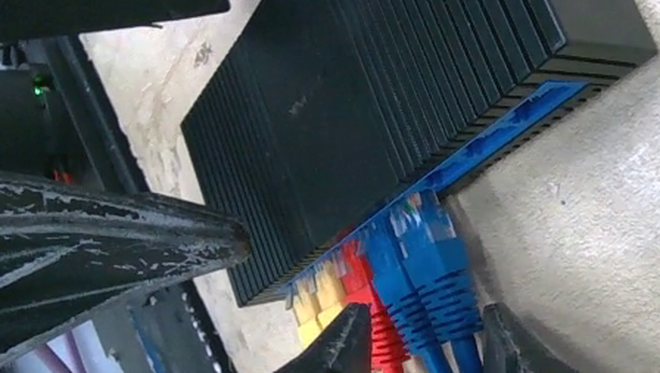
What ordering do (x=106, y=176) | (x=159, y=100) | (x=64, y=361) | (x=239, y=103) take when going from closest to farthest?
(x=239, y=103)
(x=159, y=100)
(x=106, y=176)
(x=64, y=361)

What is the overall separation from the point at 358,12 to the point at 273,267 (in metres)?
0.079

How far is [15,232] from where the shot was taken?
0.134 m

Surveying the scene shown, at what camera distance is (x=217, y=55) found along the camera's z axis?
0.849 feet

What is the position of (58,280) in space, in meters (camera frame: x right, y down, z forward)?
(-0.060, 0.022, 0.153)

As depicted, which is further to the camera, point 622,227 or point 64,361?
point 64,361

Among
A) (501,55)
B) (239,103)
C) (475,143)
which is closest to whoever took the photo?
(501,55)

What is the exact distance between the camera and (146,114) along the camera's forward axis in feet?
1.062

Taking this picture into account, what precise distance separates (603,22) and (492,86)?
0.022 meters

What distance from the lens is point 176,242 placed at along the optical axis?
0.484 feet

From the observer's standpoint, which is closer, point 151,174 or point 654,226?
point 654,226

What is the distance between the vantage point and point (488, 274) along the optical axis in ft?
0.512

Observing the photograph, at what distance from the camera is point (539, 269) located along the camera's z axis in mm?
142

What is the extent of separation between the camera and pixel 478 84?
11.8 centimetres

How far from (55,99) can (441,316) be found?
30.1cm

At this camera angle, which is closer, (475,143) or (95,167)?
(475,143)

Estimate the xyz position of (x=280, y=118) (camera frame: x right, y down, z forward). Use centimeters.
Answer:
(-1.2, -1.8, 17.7)

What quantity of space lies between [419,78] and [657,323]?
70mm

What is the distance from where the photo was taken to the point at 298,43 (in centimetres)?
16.6

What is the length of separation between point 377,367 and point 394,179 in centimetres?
5.6

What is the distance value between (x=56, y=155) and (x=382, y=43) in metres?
0.295

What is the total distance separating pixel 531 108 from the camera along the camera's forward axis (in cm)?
12.7

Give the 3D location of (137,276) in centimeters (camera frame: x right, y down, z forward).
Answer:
(-4.4, 2.1, 15.6)
